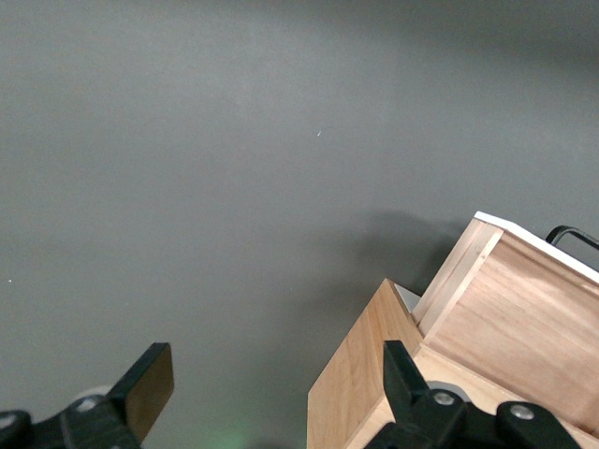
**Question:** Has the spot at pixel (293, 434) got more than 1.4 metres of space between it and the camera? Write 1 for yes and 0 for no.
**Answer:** 0

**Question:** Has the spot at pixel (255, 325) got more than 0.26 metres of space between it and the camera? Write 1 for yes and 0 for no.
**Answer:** 1

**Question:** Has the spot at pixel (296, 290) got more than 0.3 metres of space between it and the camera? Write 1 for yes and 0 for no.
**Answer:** 1

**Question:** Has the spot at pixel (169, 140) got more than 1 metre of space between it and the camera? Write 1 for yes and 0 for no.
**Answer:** 0

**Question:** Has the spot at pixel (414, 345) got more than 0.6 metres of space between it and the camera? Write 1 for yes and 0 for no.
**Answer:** 0

